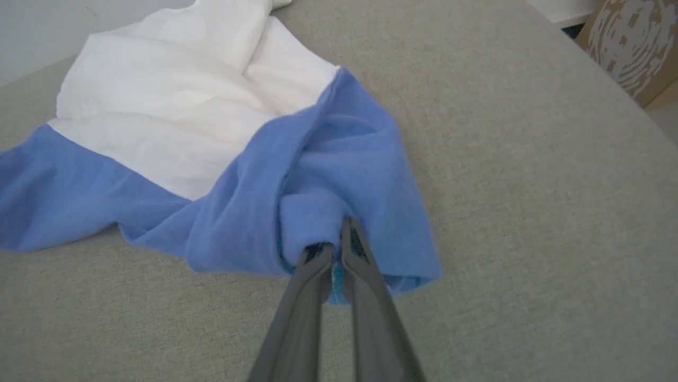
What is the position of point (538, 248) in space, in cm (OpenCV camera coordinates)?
(11.5, 3.3, 14.5)

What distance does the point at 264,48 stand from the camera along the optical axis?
0.224 meters

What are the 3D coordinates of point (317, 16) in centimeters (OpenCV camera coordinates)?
(-2.0, -17.8, 26.4)

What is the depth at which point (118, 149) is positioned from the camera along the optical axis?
0.174 meters

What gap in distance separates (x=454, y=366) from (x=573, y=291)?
76 mm

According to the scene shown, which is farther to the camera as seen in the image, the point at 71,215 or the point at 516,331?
the point at 71,215

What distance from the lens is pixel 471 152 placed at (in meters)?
0.172

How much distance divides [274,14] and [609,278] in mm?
349

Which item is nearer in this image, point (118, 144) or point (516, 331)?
point (516, 331)

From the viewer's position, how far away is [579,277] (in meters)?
0.137

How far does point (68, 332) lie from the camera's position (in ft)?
0.526

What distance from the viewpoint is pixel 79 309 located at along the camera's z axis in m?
0.164

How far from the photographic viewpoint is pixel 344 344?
141 millimetres

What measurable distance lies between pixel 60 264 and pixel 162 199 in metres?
0.097

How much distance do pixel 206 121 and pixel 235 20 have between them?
0.383ft

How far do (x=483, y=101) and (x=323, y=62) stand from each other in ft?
0.411

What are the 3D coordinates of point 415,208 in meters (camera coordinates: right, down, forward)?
(0.038, 0.009, 0.127)

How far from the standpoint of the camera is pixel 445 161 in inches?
6.72

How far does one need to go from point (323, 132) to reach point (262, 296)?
101mm

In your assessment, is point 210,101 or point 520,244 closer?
point 520,244

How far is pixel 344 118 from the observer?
14.7cm
